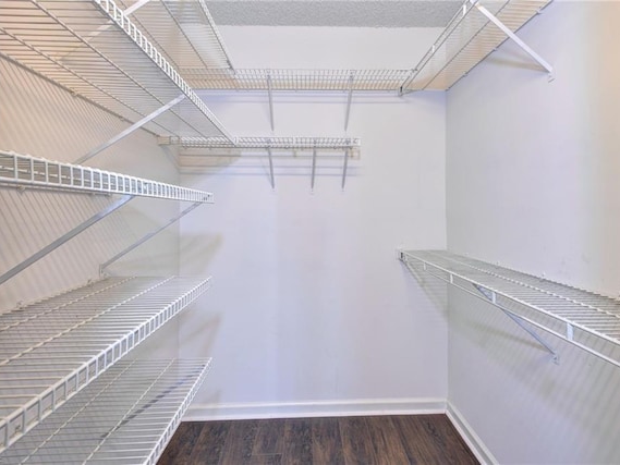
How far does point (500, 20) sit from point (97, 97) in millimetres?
1579

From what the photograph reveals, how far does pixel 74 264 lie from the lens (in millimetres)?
1057

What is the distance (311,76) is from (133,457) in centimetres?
180

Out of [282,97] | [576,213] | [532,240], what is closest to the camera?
[576,213]

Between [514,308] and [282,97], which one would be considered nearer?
[514,308]

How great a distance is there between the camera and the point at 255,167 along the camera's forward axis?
1839 millimetres

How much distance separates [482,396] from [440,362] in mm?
366

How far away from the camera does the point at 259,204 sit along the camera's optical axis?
185 cm

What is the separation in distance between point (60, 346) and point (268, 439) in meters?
1.35

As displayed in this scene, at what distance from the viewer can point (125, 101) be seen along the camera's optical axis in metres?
1.20

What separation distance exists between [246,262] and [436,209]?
3.85 ft

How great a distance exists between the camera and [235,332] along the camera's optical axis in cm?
185

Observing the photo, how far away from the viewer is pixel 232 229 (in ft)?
6.07

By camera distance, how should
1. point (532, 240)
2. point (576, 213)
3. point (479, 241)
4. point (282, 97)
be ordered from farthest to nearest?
point (282, 97), point (479, 241), point (532, 240), point (576, 213)

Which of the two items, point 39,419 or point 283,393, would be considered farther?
point 283,393

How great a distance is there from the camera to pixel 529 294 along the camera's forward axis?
0.93m

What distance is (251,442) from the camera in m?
1.64

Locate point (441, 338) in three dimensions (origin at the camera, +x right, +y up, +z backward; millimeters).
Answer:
(790, -633, -1879)

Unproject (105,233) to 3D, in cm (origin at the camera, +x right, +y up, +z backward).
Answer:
(-78, 0, -120)

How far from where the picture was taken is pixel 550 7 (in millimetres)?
1074

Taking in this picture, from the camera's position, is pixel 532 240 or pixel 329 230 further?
pixel 329 230

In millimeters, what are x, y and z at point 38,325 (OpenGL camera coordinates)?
(-653, -223, -763)

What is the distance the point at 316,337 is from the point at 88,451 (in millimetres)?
1192
